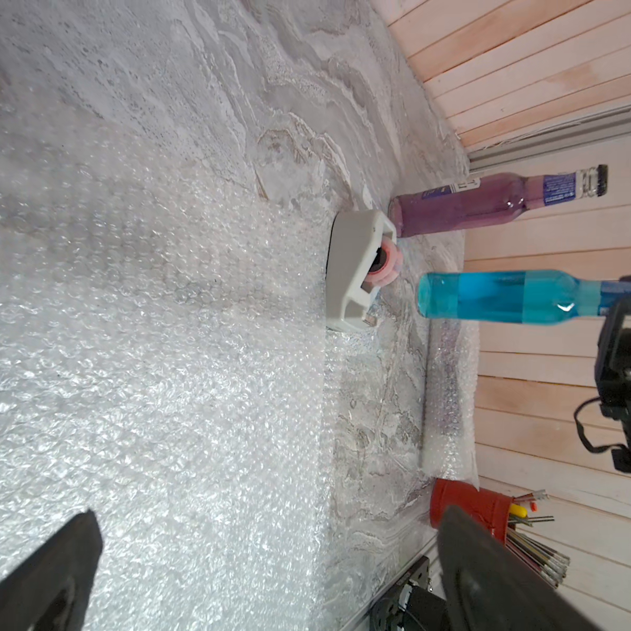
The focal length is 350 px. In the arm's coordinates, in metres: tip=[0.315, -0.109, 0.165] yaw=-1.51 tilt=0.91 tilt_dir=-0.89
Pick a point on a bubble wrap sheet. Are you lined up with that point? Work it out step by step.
Bubble wrap sheet: pixel (67, 180)
Spot straight below the gripper: (74, 421)
Error right in the image ≈ -0.004 m
Error up in the image ≈ 0.125 m
Image right, in the arm's axes = (cos(yaw), sin(yaw)) = (cos(-1.51), sin(-1.51)) = (0.061, -0.998)
Image up, in the arm's axes = (-sin(yaw), cos(yaw)) = (0.998, 0.061)
Move = error right × image right + error up × image up = -0.004 × (0.061, -0.998) + 0.125 × (0.998, 0.061) = (0.125, 0.012) m
Target = tip + move = (0.315, -0.109) + (0.125, 0.012) = (0.440, -0.097) m
Distance to move = √(0.125² + 0.012²) = 0.126 m
Lined up (within 0.02 m)? 0.126 ≥ 0.02, so no
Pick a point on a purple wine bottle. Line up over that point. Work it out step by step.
Purple wine bottle: pixel (491, 200)
Spot straight below the gripper: (74, 421)
Error right in the image ≈ 0.377 m
Error up in the image ≈ 0.176 m
Image right, in the arm's axes = (cos(yaw), sin(yaw)) = (cos(-1.51), sin(-1.51)) = (0.061, -0.998)
Image up, in the arm's axes = (-sin(yaw), cos(yaw)) = (0.998, 0.061)
Move = error right × image right + error up × image up = 0.377 × (0.061, -0.998) + 0.176 × (0.998, 0.061) = (0.199, -0.366) m
Target = tip + move = (0.315, -0.109) + (0.199, -0.366) = (0.514, -0.475) m
Distance to move = √(0.199² + (-0.366)²) = 0.417 m
Lined up before moving (within 0.02 m)? 0.417 ≥ 0.02, so no
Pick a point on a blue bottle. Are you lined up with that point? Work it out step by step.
Blue bottle: pixel (537, 296)
Spot straight below the gripper: (74, 421)
Error right in the image ≈ 0.363 m
Error up in the image ≈ 0.076 m
Image right, in the arm's axes = (cos(yaw), sin(yaw)) = (cos(-1.51), sin(-1.51)) = (0.061, -0.998)
Image up, in the arm's axes = (-sin(yaw), cos(yaw)) = (0.998, 0.061)
Move = error right × image right + error up × image up = 0.363 × (0.061, -0.998) + 0.076 × (0.998, 0.061) = (0.098, -0.358) m
Target = tip + move = (0.315, -0.109) + (0.098, -0.358) = (0.413, -0.467) m
Distance to move = √(0.098² + (-0.358)²) = 0.371 m
Lined up (within 0.02 m)? 0.371 ≥ 0.02, so no
